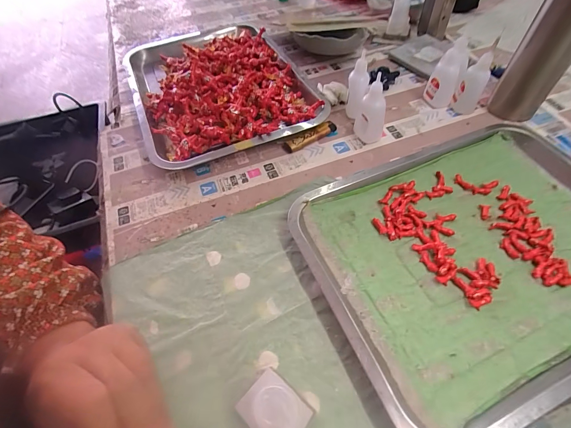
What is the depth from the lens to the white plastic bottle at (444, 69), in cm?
44.8
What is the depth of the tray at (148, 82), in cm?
50.1
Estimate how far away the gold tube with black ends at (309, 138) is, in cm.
43.2
